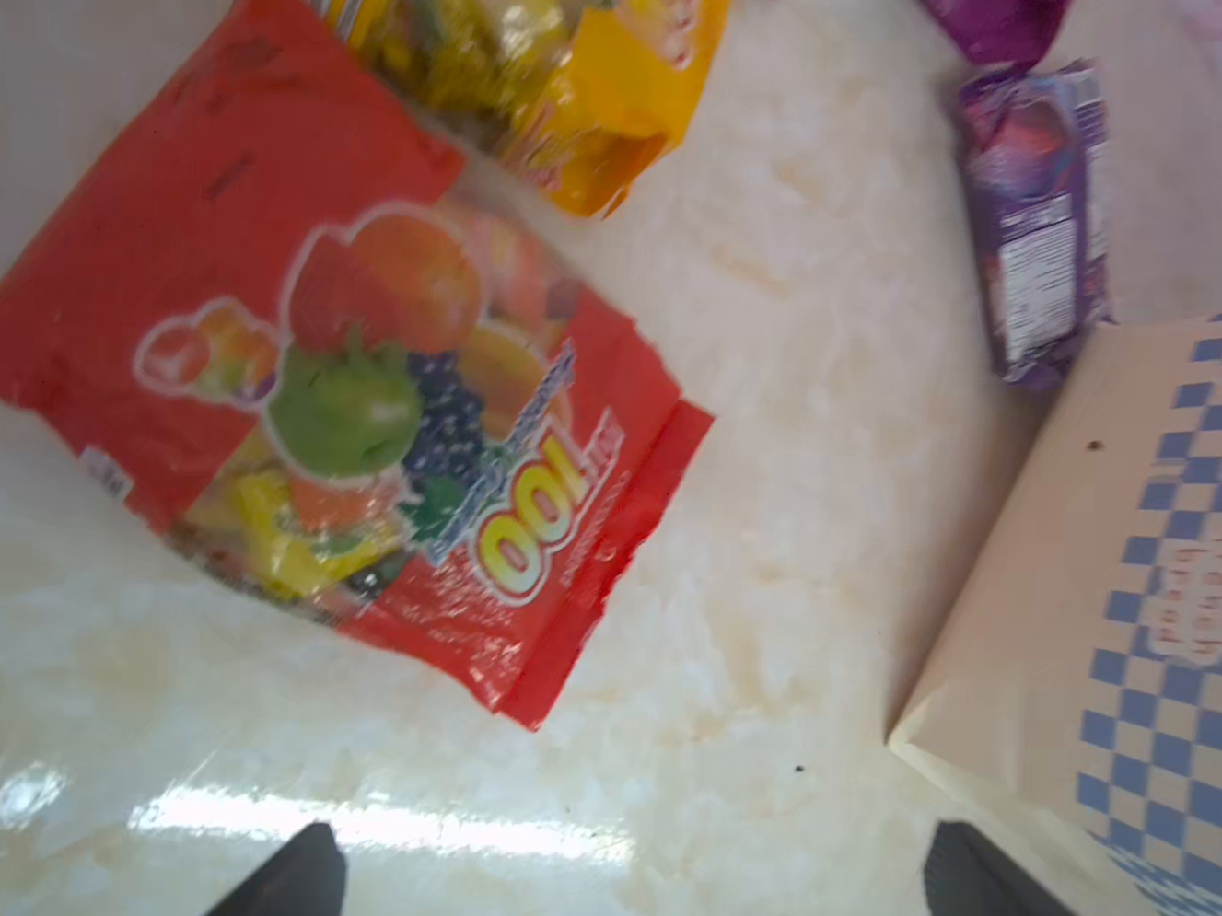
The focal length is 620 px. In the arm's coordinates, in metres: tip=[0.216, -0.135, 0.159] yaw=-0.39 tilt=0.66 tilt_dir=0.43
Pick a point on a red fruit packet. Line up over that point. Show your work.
Red fruit packet: at (304, 354)
Where the gripper would land: (457, 684)
Gap right in the picture ≈ -0.041 m
Gap up in the picture ≈ 0.087 m
Picture right, in the arm's axes = (cos(yaw), sin(yaw)) = (cos(-0.39), sin(-0.39)) = (0.925, -0.380)
Picture up, in the arm's axes = (-sin(yaw), cos(yaw)) = (0.380, 0.925)
Move = gap right × picture right + gap up × picture up = -0.041 × (0.925, -0.380) + 0.087 × (0.380, 0.925) = (-0.005, 0.096) m
Goal = tip + move = (0.216, -0.135) + (-0.005, 0.096) = (0.211, -0.039) m
Distance to move = √((-0.005)² + 0.096²) = 0.096 m
Lined up already (within 0.02 m)? 0.096 ≥ 0.02, so no
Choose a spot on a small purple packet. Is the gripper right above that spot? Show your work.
Small purple packet: at (1031, 230)
Where the gripper would land: (457, 684)
Gap right in the picture ≈ 0.313 m
Gap up in the picture ≈ 0.191 m
Picture right, in the arm's axes = (cos(yaw), sin(yaw)) = (cos(-0.39), sin(-0.39)) = (0.925, -0.380)
Picture up, in the arm's axes = (-sin(yaw), cos(yaw)) = (0.380, 0.925)
Move = gap right × picture right + gap up × picture up = 0.313 × (0.925, -0.380) + 0.191 × (0.380, 0.925) = (0.362, 0.058) m
Goal = tip + move = (0.216, -0.135) + (0.362, 0.058) = (0.578, -0.077) m
Distance to move = √(0.362² + 0.058²) = 0.367 m
Lined up (within 0.02 m)? 0.367 ≥ 0.02, so no
